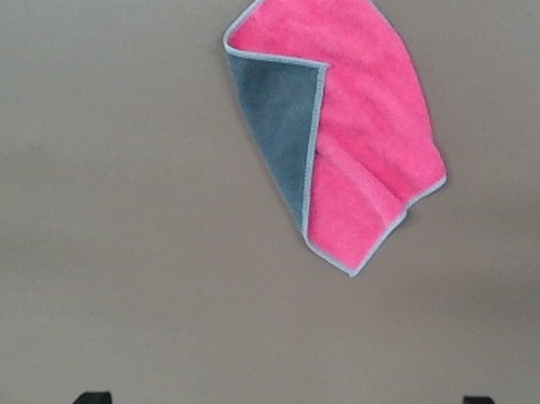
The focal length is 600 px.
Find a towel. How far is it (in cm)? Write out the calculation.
Position in the image: (331, 99)
Edge pixels: (261, 148), (415, 71)
Apparent span = √((415 − 261)² + (148 − 71)²) = 172 px
Physical span ≈ 16.1 cm
Distance = focal length × physical span ÷ apparent span = 600 × 16.1 ÷ 172 = 56.2 cm
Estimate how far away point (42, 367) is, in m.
0.64
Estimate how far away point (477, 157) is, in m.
0.56
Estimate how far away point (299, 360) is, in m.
0.62
